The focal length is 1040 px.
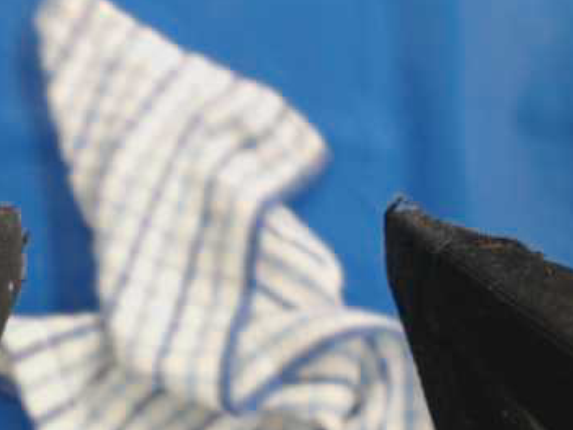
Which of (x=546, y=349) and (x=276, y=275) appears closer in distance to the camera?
(x=546, y=349)

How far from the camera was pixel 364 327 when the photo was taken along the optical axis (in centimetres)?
44.3

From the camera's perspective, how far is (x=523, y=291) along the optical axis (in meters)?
0.12

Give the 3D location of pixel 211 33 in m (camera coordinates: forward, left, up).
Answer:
(0.529, 0.038, 0.093)

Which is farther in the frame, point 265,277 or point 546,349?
point 265,277

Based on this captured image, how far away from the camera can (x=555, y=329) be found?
107mm

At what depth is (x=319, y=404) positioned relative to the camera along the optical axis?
43.1 centimetres

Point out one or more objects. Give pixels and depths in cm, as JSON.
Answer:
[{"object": "towel", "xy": [204, 380], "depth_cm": 43.3}]

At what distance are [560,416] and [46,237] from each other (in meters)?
0.40

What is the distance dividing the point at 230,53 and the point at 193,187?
10.3 cm

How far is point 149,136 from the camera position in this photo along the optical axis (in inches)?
17.89

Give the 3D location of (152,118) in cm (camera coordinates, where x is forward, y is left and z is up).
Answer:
(46.0, 6.0, 4.3)

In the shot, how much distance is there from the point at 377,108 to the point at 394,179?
0.129ft

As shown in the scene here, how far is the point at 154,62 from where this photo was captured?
0.48 m

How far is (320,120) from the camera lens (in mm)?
513

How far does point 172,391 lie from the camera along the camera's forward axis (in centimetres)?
43.3

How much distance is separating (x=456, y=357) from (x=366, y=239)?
348 millimetres
